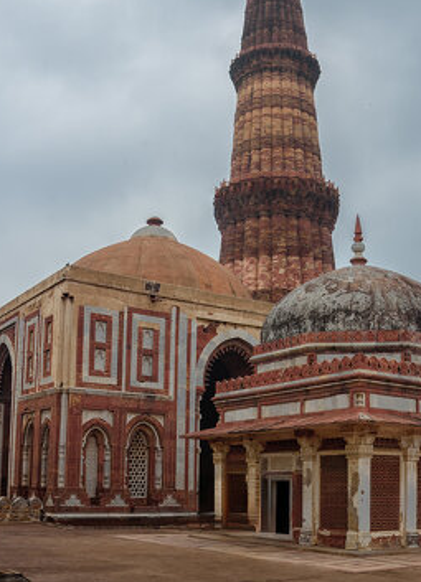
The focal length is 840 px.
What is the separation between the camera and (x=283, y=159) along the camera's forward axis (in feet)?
125

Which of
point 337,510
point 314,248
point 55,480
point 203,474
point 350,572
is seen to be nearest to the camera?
point 350,572

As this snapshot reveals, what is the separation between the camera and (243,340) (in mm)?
30951

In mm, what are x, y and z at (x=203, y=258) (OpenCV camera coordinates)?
(-262, -1362, 34199)

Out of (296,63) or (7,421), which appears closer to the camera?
(7,421)

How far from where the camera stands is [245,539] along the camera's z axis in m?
19.3

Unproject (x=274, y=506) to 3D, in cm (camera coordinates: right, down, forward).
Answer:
(153, 509, 2022)

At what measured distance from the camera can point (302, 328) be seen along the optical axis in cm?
2127

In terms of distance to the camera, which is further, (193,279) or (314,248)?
(314,248)

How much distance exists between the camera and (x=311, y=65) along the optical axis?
4036 cm

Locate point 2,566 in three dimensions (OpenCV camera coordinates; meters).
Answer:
(-3.13, 4.14, 12.98)

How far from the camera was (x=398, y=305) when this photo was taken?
20.4m

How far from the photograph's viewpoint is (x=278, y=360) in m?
21.2

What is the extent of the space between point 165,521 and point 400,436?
12.1 metres

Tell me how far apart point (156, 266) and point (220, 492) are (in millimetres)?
11473

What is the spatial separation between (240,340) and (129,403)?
17.3 ft

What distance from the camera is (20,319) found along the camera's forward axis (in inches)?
1198

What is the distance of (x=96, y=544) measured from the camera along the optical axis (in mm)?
17740

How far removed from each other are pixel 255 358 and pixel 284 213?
16.7m

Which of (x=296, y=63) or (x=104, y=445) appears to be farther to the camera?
(x=296, y=63)

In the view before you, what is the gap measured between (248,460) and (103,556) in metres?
6.28

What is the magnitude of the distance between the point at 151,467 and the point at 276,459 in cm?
916

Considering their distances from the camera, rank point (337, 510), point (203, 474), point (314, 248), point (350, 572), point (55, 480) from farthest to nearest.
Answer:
point (314, 248)
point (203, 474)
point (55, 480)
point (337, 510)
point (350, 572)
